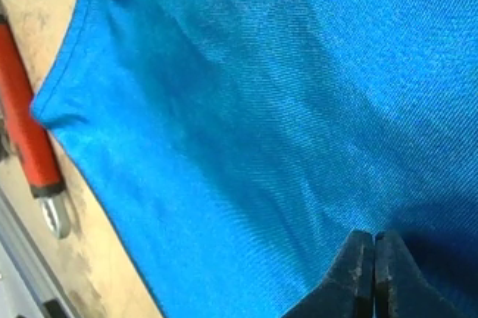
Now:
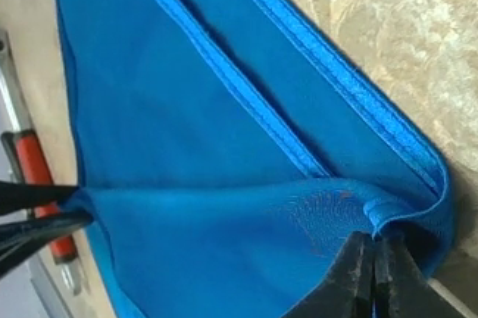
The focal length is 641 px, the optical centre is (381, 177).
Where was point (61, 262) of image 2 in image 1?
[41, 195]
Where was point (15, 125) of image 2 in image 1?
out of view
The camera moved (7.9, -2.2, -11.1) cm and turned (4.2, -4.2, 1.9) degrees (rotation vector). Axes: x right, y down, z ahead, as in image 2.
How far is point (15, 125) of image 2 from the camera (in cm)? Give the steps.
In image 1: out of view, so can't triangulate
Estimated depth ≈ 49.7 cm
